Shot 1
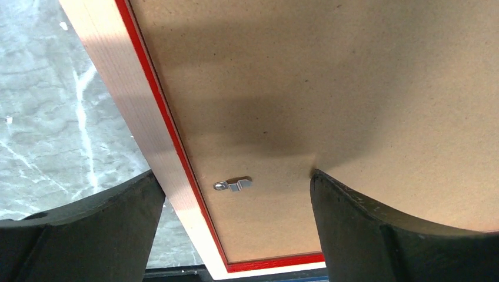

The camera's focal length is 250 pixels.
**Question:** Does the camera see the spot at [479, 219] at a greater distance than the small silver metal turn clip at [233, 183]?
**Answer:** Yes

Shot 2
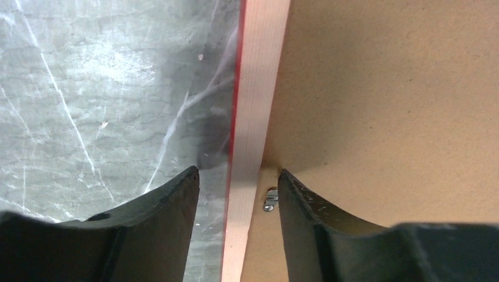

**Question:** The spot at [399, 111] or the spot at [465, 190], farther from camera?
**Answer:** spot at [465, 190]

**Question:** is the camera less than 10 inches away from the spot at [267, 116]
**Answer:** Yes

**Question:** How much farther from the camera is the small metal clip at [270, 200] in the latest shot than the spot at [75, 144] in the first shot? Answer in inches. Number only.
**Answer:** 1.3

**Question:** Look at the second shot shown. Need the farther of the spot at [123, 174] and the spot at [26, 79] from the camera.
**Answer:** spot at [123, 174]

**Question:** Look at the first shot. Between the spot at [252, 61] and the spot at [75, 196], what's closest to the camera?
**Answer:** spot at [252, 61]

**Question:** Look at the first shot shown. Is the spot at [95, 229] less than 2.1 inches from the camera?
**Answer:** No

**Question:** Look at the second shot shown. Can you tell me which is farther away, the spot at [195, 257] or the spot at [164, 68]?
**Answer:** spot at [195, 257]

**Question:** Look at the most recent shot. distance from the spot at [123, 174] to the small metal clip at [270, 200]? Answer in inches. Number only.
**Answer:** 3.7

